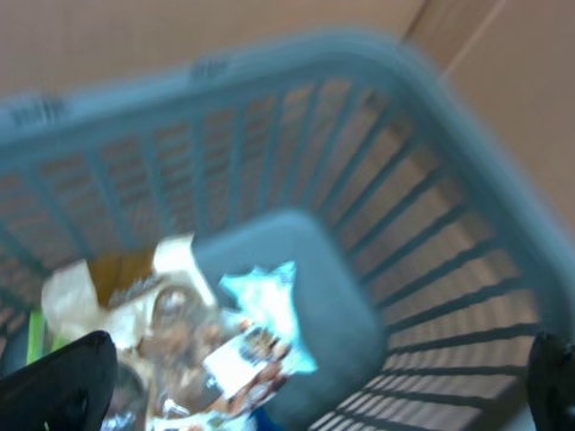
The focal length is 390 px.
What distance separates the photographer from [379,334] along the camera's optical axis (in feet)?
1.498

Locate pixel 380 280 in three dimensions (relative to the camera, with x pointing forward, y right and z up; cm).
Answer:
(43.5, 10.6, -7.4)

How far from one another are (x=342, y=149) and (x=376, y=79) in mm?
98

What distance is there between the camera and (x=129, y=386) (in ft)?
1.162

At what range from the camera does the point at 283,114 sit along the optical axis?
1.103 ft

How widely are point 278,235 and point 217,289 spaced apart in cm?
10.2

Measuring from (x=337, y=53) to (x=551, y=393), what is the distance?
269mm

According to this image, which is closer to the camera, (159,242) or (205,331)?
(205,331)

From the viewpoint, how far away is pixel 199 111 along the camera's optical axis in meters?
0.290

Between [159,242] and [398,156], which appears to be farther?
[159,242]

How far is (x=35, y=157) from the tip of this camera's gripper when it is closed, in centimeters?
23.7

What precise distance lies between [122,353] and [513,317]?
1.072 feet

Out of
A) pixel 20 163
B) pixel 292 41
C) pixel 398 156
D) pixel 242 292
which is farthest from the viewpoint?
pixel 242 292

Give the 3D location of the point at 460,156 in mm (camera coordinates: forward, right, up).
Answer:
(282, 130, 44)

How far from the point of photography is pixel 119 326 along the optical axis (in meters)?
0.364

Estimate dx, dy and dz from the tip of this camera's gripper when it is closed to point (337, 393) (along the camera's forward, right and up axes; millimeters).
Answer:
(328, 49, -162)

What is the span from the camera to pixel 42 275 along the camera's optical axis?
1.188 ft

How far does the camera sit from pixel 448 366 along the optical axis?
1.060 feet

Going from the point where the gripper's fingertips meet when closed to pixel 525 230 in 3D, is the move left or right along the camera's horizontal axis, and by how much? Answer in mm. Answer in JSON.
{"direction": "right", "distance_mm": 159}

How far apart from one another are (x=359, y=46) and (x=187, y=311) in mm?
294

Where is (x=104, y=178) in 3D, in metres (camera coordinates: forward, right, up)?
(0.300, -0.135, 0.027)

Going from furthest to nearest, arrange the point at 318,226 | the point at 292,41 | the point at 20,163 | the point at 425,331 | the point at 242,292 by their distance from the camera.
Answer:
the point at 318,226, the point at 242,292, the point at 425,331, the point at 292,41, the point at 20,163

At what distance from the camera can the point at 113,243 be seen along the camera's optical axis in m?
0.374

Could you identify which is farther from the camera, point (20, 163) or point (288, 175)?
point (288, 175)

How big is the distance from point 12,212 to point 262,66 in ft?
0.666

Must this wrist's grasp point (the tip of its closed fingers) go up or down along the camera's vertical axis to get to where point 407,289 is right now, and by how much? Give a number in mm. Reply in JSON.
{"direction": "down", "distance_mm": 43}

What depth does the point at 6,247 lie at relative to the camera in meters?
0.309
